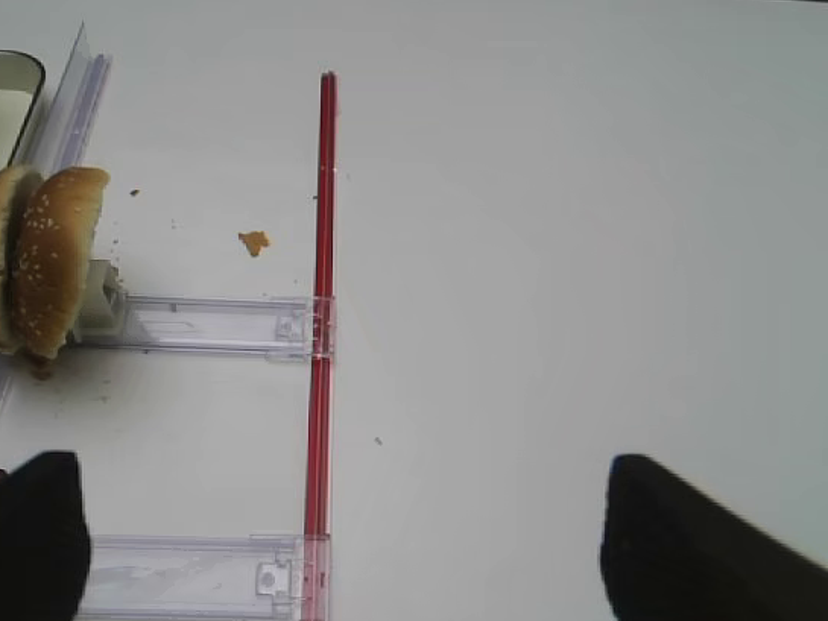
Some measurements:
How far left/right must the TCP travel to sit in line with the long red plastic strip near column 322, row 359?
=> 0.4 inches left
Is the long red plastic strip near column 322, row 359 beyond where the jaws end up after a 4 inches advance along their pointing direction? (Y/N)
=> Y
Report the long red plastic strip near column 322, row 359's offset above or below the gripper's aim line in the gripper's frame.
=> 3.9 inches down
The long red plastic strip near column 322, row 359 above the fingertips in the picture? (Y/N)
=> Y
